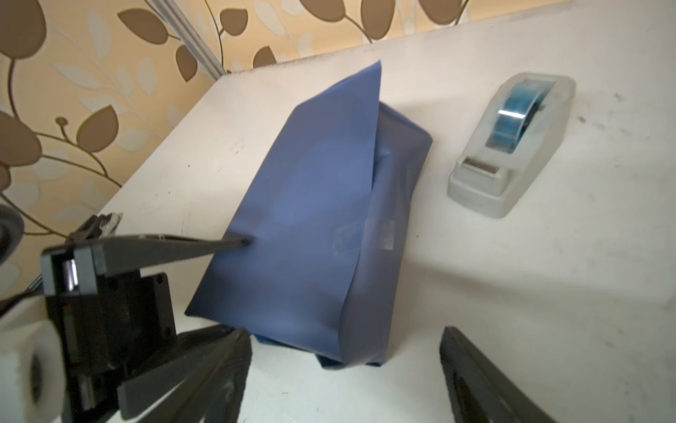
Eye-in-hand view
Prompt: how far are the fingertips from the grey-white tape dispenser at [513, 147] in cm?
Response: 19.2cm.

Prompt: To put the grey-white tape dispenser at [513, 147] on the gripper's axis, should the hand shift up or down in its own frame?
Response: Up.

